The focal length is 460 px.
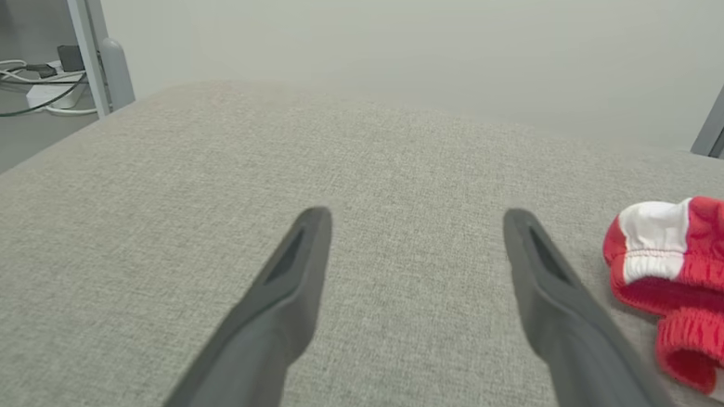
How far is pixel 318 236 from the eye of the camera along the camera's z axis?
0.10 m

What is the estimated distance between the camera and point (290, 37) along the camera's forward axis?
2.426ft

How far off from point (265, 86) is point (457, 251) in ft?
0.95

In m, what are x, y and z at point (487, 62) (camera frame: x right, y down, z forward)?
(0.184, -0.209, 0.645)

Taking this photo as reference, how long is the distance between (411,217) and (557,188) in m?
0.11

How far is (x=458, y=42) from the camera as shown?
64.4 centimetres

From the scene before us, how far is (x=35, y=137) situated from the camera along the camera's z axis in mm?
1163

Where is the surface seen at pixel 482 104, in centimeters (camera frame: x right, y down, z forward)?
(18.5, -15.5, 68.1)

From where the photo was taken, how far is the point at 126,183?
0.29 m

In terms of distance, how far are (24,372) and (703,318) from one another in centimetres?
26.1

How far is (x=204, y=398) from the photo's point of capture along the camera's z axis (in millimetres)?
67

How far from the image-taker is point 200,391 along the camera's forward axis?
0.221ft

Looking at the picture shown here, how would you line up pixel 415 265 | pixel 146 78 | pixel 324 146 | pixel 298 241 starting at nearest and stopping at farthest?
1. pixel 298 241
2. pixel 415 265
3. pixel 324 146
4. pixel 146 78

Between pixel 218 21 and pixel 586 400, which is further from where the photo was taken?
pixel 218 21

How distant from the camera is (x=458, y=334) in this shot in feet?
0.64

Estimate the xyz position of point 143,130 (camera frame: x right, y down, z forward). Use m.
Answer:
(-0.159, -0.055, 0.359)

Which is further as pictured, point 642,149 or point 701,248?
point 642,149

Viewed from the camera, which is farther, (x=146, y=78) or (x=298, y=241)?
(x=146, y=78)

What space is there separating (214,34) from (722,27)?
0.76 m

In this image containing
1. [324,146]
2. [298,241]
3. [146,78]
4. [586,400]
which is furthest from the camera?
[146,78]

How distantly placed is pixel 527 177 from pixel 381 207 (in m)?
0.11

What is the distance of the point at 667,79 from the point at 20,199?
703mm

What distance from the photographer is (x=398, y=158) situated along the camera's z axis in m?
0.32
